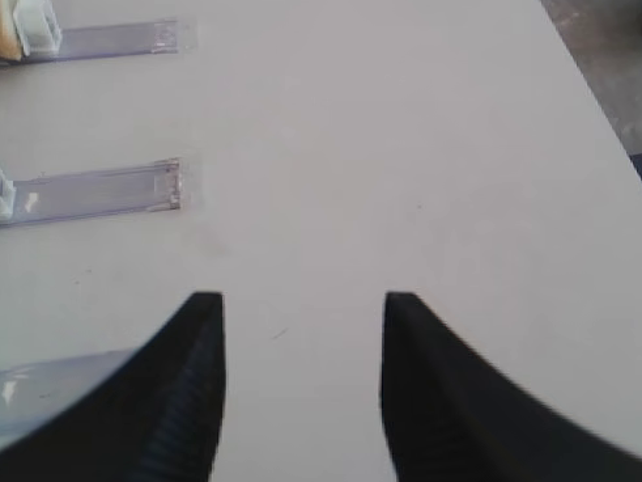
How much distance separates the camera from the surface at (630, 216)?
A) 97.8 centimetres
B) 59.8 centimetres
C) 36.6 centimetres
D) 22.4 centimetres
C) 36.6 centimetres
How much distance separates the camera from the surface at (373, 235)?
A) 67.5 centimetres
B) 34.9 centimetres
B) 34.9 centimetres
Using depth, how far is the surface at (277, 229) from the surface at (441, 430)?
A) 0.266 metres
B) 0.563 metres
A) 0.266 metres
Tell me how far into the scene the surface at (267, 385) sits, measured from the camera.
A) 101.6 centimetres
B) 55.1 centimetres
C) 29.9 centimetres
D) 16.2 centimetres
C) 29.9 centimetres
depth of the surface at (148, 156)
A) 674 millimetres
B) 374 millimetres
B) 374 millimetres
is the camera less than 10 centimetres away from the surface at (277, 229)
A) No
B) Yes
A) No
